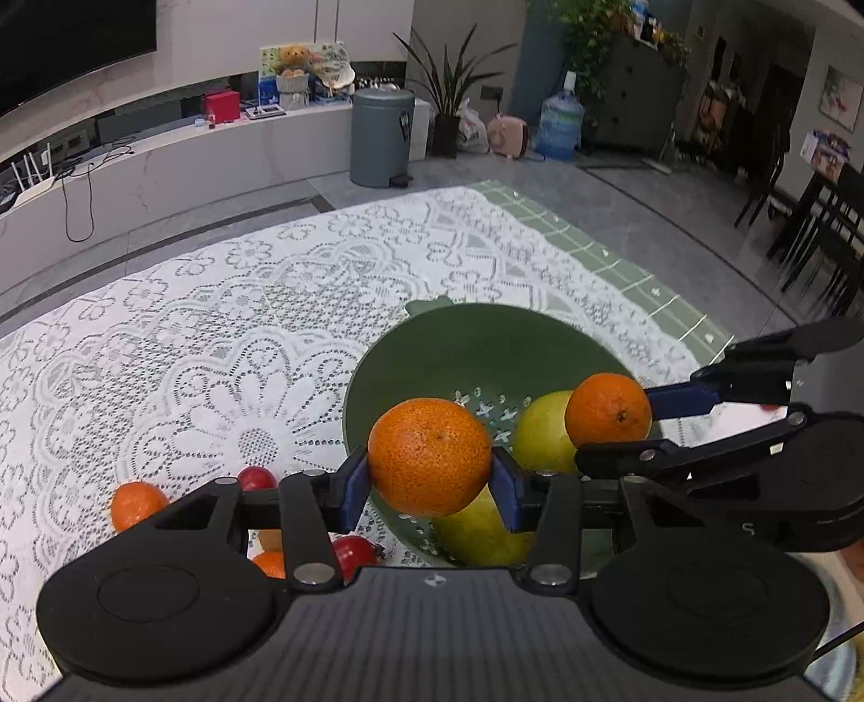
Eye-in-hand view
If the camera may only move in a straight line, which of the large orange at (x=430, y=452) or the red fruit at (x=253, y=478) is the longer trip to bump?
[1] the red fruit [2] the large orange
1
From which side of the photo should a sideways-moving cover start so that the large orange at (x=430, y=452) stays visible longer than the red fruit at (x=253, y=478), right or left?
[1] right [2] left
2
If the red fruit at (x=253, y=478) rolls and bumps the large orange at (x=430, y=452), does the large orange at (x=430, y=452) get pushed right or left as the camera sees it?
[1] right [2] left
1
Suppose you list the objects from nearest to farthest relative to the camera. Is the large orange at (x=430, y=452) listed earlier than the red fruit at (x=253, y=478)?
[1] no [2] yes
2
